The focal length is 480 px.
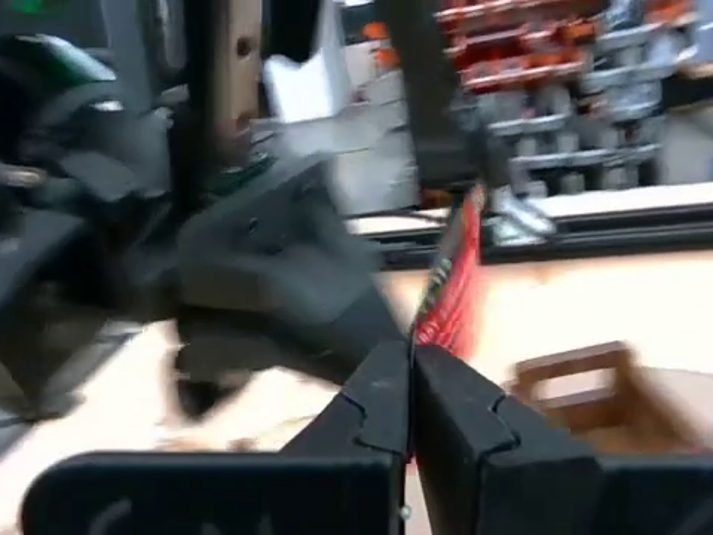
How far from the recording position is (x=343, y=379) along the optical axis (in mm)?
148

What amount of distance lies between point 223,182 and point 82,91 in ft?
0.264

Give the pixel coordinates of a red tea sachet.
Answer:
(453,283)

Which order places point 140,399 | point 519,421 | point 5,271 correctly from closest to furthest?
point 519,421 < point 5,271 < point 140,399

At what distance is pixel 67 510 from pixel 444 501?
57mm

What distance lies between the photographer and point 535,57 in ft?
5.965

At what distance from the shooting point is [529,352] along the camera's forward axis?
14.56 inches

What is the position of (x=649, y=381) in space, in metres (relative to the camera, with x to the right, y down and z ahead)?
(0.156, 0.061, 0.252)

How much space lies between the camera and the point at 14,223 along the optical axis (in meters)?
0.130

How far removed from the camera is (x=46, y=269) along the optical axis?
132 mm

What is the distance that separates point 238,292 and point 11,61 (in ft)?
0.406

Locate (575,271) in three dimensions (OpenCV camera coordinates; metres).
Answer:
(0.213, 0.004, 0.464)

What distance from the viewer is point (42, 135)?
0.164 meters

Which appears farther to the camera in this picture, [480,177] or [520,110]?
[520,110]

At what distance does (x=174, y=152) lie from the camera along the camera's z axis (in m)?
0.140

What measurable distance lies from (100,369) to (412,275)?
33.5 cm

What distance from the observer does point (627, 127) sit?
1.818 m

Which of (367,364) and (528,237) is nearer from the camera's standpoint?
(367,364)
